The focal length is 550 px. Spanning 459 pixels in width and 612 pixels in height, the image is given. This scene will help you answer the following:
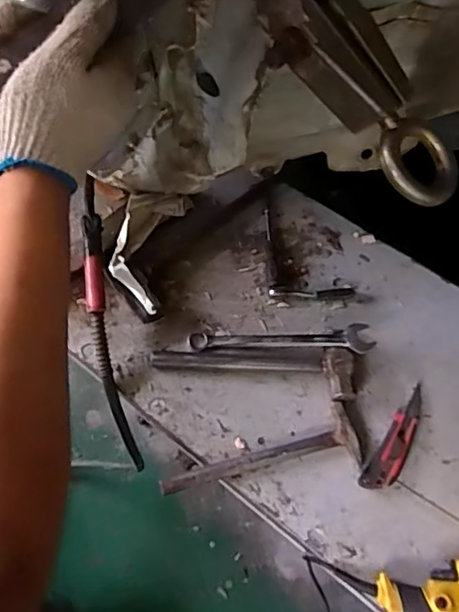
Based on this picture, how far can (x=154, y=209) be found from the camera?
635 millimetres

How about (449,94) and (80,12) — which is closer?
(80,12)

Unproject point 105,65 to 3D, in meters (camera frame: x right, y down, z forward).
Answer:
(-0.080, -0.155, 0.327)

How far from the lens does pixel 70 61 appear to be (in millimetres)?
310

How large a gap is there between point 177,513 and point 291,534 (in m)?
0.527

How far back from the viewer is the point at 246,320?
0.957 metres

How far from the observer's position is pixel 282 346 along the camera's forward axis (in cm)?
91.7

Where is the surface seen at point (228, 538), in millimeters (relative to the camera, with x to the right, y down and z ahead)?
(-13, 501, 1318)

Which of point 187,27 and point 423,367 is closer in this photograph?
point 187,27

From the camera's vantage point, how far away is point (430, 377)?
3.095 feet

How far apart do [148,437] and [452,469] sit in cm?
73.4

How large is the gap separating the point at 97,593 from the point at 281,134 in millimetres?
1116

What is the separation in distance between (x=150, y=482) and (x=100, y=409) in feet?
0.682

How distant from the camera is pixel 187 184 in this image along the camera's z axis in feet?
2.084

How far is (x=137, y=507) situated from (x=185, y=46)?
1141 millimetres

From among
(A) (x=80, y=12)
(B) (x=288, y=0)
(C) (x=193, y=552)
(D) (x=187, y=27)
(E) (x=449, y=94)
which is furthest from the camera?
(C) (x=193, y=552)

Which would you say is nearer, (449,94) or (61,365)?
(61,365)

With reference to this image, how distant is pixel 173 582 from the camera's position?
1.274 m

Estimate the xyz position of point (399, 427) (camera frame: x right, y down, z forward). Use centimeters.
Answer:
(25.4, 17.6, 90.8)

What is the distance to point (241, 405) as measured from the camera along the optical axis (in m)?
0.908

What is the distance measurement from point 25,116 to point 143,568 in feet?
3.954

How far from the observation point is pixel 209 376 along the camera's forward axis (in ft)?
3.014

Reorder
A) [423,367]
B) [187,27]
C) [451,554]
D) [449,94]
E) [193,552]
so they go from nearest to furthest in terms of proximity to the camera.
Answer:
[187,27] → [449,94] → [451,554] → [423,367] → [193,552]
